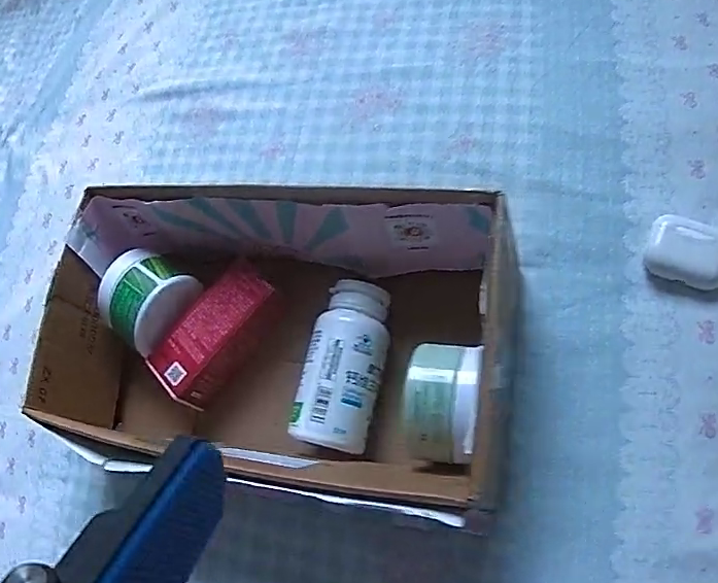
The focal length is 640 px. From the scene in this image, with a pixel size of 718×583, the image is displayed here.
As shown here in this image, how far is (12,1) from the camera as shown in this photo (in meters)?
0.83

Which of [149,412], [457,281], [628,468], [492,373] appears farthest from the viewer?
[149,412]

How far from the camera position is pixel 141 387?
0.47 meters

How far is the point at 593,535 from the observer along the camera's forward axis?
0.33 meters

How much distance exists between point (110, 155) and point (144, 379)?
24.8cm

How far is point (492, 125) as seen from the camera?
17.96 inches

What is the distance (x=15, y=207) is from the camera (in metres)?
0.62

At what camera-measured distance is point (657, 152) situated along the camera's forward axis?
404 mm

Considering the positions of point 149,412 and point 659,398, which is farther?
point 149,412

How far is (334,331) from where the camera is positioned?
1.280ft

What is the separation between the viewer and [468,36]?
49.7 cm

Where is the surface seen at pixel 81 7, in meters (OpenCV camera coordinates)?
(-0.394, -0.369, 0.733)

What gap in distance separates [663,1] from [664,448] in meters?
0.37

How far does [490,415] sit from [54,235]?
48.1 centimetres

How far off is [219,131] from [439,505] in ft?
1.30

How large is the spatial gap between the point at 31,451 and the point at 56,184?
273mm

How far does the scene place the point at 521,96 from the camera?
45.8cm

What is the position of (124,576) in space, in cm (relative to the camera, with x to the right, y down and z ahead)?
(-3.6, 4.0, 8.0)

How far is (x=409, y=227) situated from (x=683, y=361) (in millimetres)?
190

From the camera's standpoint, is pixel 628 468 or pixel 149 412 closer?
pixel 628 468

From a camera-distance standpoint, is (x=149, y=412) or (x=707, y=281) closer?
(x=707, y=281)

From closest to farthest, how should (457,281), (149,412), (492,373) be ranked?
(492,373)
(457,281)
(149,412)

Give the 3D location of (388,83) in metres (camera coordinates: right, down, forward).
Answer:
(0.021, -0.172, 0.505)
